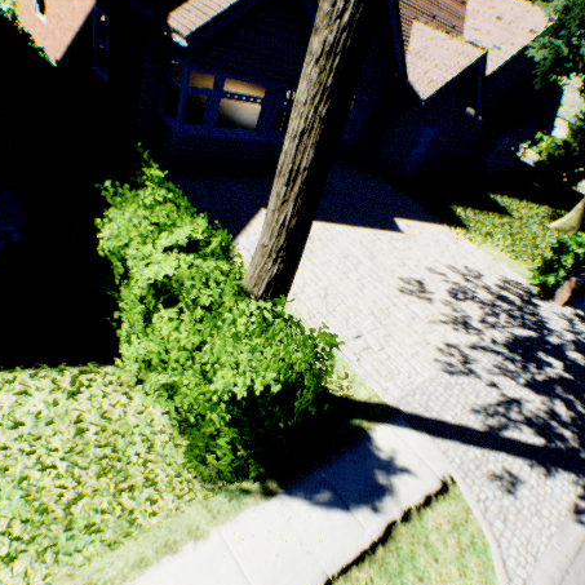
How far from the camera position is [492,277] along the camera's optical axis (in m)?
13.8

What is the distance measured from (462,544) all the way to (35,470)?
5539 mm

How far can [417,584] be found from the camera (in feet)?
15.5

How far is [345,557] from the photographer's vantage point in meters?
4.71

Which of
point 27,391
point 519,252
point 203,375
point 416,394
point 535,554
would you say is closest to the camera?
point 203,375

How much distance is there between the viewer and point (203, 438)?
481cm

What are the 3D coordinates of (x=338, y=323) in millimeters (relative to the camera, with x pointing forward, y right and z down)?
(8757, 996, 696)

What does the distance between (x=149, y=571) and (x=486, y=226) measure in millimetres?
18024

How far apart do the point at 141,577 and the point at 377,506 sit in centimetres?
310

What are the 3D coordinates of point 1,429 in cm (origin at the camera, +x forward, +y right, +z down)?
(476, -343, 163)

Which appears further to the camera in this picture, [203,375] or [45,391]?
[45,391]

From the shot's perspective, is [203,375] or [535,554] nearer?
[203,375]

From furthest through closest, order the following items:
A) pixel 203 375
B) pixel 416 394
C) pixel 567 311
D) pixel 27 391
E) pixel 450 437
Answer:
1. pixel 567 311
2. pixel 416 394
3. pixel 450 437
4. pixel 27 391
5. pixel 203 375

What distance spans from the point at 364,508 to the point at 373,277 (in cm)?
664

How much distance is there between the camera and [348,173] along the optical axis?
17.3 m

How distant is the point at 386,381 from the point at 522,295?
8199 mm

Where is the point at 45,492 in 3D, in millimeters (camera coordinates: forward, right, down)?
(4356, -2711, 2212)

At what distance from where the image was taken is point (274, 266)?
495 centimetres

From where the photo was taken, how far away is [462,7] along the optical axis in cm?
2282

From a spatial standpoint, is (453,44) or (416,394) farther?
(453,44)

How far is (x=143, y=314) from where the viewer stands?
5.37 meters

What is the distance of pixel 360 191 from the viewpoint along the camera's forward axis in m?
16.1

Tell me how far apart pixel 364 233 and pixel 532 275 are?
634 centimetres
